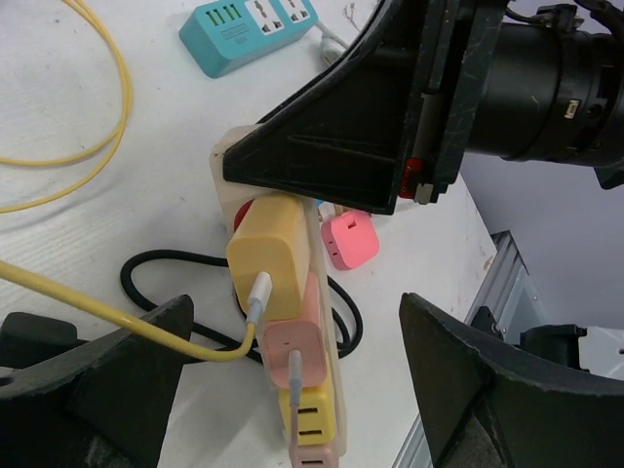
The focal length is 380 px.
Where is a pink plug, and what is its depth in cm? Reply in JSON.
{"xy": [349, 236], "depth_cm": 39.4}
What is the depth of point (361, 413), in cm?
37.3
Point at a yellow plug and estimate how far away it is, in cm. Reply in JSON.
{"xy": [269, 243], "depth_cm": 14.5}
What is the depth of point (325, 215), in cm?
39.2
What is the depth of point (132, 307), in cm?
25.6
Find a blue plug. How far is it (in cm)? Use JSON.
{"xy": [226, 34], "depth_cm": 32.4}
